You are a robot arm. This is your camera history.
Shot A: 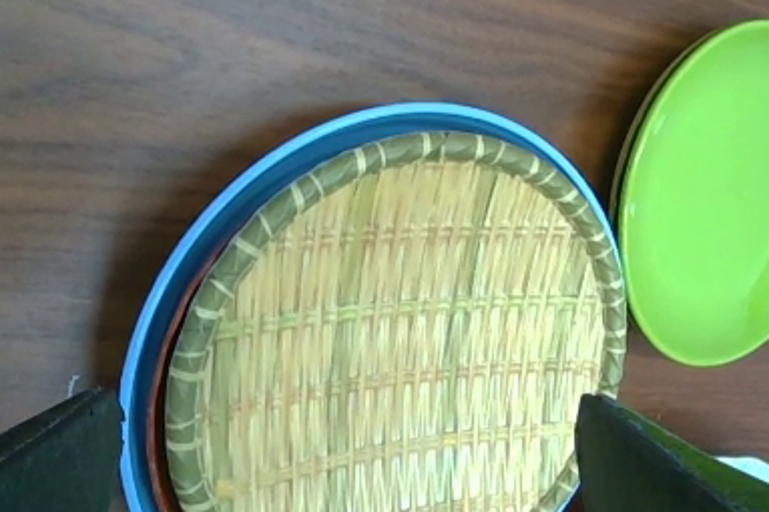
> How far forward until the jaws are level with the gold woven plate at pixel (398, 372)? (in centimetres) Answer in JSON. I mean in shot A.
{"estimate_cm": 8.0}
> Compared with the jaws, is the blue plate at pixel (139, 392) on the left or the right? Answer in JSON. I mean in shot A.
{"estimate": "left"}
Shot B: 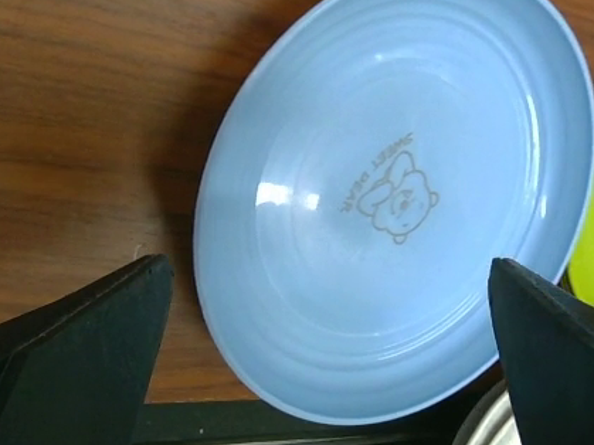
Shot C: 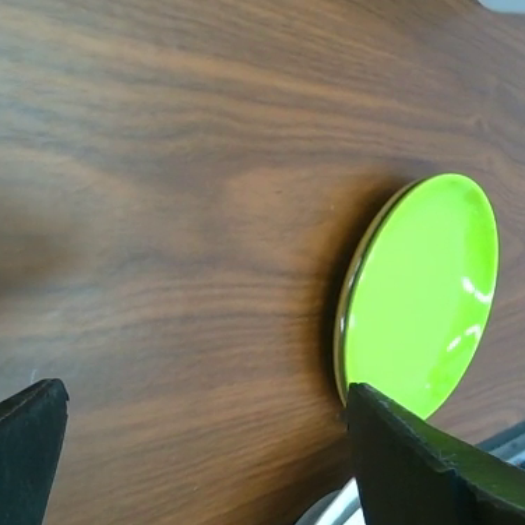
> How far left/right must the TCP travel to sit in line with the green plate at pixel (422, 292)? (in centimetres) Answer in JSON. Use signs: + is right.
{"right_cm": 12.4}
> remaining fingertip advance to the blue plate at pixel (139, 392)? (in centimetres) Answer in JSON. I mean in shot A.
{"estimate_cm": 4.6}
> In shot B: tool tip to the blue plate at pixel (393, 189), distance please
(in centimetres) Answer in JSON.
{"estimate_cm": 9.9}
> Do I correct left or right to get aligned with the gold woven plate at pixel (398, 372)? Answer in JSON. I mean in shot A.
{"estimate": "right"}
